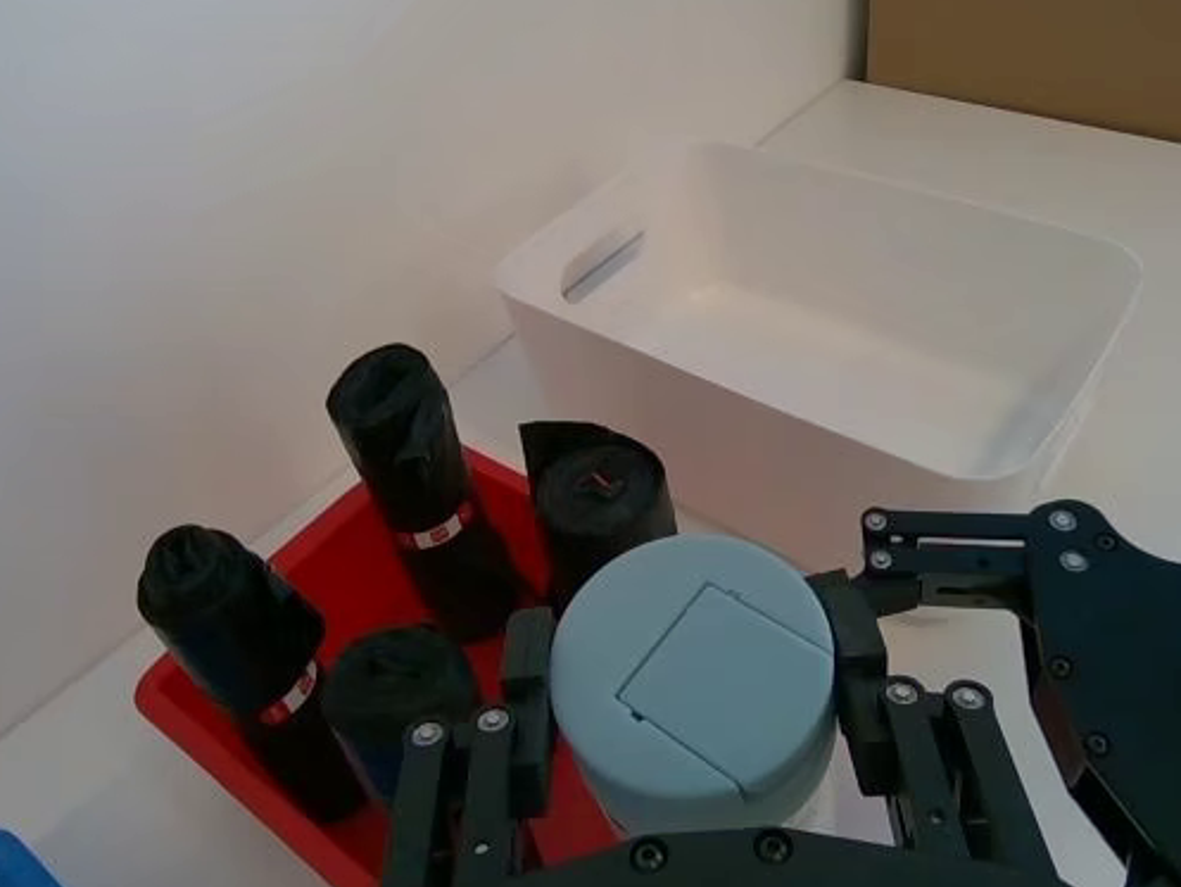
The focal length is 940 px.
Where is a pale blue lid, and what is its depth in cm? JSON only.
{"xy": [709, 686], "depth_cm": 16.1}
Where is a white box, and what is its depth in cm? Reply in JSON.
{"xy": [604, 248], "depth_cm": 59.4}
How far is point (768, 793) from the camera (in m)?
0.16
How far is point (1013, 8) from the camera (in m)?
0.81
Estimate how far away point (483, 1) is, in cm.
55.2
